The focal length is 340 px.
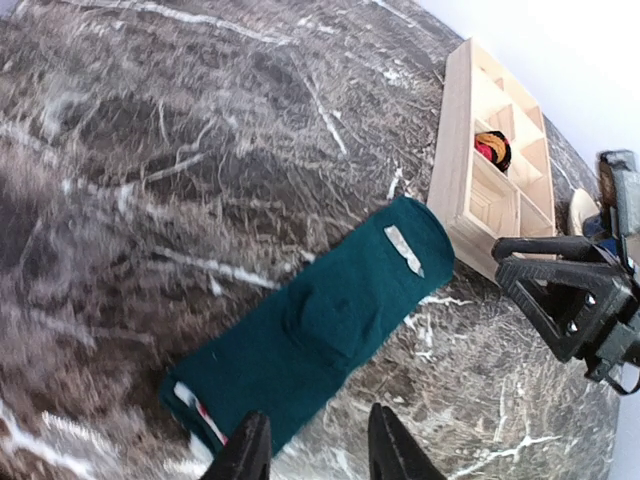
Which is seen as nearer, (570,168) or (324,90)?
(324,90)

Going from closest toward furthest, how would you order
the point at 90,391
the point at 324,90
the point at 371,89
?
the point at 90,391, the point at 324,90, the point at 371,89

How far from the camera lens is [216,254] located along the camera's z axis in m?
0.22

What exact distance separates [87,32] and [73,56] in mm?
31

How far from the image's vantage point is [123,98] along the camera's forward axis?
21.9 centimetres

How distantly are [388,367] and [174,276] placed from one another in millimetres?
171

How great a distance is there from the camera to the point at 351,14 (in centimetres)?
36.3

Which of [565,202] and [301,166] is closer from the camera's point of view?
[301,166]

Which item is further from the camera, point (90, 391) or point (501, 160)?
point (501, 160)

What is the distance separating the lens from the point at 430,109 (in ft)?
1.20

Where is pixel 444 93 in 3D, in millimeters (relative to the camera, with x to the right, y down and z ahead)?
(167, -186, 384)

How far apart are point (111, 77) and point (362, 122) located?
0.742 feet

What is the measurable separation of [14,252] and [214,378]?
152mm

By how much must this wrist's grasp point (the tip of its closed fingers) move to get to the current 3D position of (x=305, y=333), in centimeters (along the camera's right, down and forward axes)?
(-0.6, 0.6, 12.0)

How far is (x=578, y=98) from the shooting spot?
20.21 inches

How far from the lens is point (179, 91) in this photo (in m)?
0.24

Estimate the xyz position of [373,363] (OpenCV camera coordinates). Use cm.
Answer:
(4.7, 9.2, 24.6)

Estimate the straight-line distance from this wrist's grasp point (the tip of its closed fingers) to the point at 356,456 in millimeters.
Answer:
170

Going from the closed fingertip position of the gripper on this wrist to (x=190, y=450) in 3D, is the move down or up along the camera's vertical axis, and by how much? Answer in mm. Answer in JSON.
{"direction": "down", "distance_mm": 78}

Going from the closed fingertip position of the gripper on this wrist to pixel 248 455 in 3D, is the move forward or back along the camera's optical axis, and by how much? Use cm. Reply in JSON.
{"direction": "back", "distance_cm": 2.5}

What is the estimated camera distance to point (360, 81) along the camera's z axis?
0.33 metres

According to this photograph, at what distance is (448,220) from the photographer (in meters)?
0.28

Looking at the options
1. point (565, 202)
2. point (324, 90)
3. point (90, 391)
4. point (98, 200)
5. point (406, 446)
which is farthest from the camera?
point (565, 202)

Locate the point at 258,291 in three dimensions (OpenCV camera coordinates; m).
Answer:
(-0.036, 0.033, 0.225)

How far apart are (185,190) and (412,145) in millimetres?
226

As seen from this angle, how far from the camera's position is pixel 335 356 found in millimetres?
217

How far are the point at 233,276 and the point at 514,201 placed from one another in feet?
0.91
